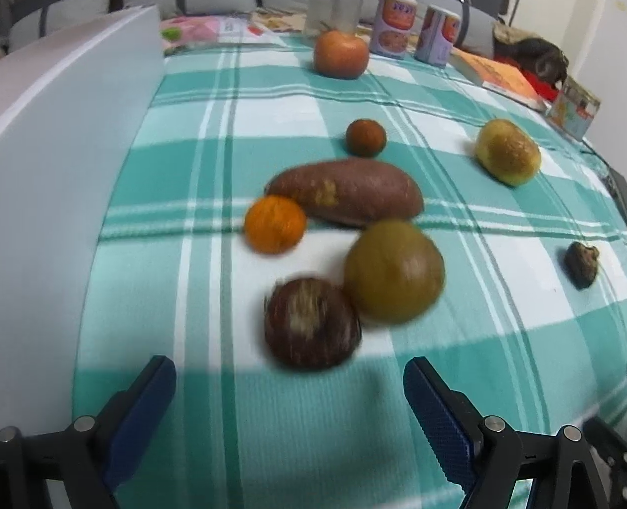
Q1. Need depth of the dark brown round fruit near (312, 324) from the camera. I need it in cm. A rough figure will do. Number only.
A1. 12

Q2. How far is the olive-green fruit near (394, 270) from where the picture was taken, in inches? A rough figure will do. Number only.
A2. 5

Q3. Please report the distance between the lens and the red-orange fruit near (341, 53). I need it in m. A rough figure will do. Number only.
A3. 0.30

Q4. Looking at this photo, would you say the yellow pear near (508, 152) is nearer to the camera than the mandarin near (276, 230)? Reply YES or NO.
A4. NO

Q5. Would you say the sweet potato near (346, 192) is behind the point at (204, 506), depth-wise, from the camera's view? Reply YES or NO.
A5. YES

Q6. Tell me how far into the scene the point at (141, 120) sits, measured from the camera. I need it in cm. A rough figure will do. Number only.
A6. 23

